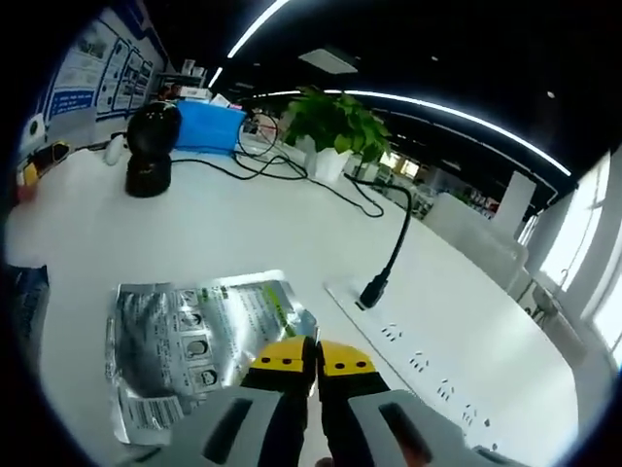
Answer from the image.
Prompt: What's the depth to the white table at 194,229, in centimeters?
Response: approx. 20.4 cm

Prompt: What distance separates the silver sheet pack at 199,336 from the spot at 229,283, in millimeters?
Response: approx. 56 mm

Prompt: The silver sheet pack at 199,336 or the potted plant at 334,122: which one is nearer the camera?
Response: the silver sheet pack

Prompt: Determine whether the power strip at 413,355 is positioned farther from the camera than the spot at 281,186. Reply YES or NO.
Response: NO

